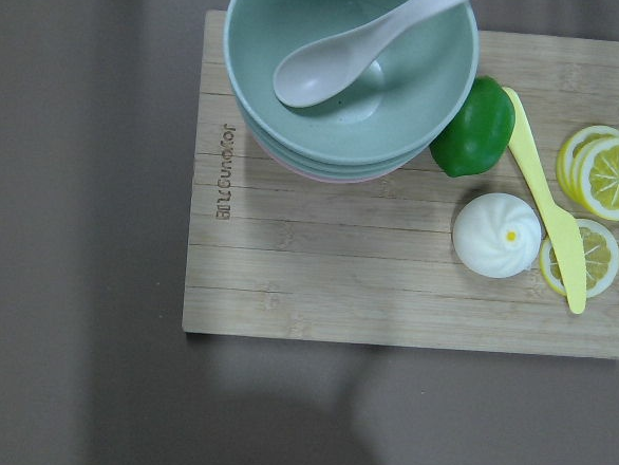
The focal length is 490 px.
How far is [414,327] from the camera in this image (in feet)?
1.19

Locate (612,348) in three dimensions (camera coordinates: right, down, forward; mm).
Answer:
(226, 86, 367)

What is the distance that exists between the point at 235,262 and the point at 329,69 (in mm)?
151

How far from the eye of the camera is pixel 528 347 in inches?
14.40

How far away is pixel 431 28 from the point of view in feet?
0.93

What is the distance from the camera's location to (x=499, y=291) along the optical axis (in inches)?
14.33

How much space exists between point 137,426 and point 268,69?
27.5 cm

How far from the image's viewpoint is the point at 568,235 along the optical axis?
35.9 centimetres

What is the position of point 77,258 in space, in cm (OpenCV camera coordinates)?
(-17.5, 1.9, 36.6)

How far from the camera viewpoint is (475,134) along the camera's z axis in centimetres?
31.5

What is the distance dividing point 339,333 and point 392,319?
0.132 feet

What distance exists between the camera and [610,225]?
1.206ft

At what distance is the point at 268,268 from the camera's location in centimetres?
35.6

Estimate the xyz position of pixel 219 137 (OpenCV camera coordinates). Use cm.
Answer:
(-6.6, -6.9, 35.6)

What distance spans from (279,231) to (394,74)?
0.13 m

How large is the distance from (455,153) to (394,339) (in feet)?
0.46

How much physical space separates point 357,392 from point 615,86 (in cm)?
30.3

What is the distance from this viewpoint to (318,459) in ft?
1.21
